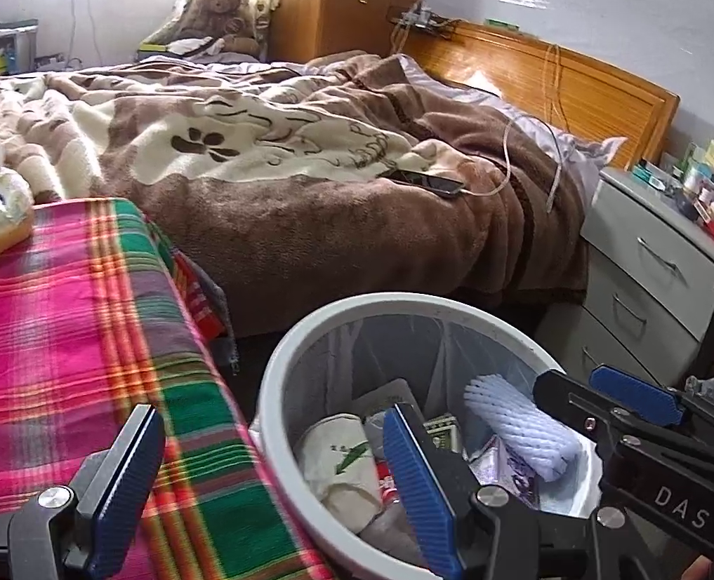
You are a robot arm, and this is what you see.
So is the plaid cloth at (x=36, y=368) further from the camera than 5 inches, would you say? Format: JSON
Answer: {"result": true}
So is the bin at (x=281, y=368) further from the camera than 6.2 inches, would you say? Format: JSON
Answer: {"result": true}
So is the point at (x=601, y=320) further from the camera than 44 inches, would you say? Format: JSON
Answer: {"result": false}
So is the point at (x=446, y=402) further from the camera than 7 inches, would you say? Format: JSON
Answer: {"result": true}
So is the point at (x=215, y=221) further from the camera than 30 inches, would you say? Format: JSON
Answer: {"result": false}
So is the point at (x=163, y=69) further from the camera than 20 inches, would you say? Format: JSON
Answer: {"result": true}
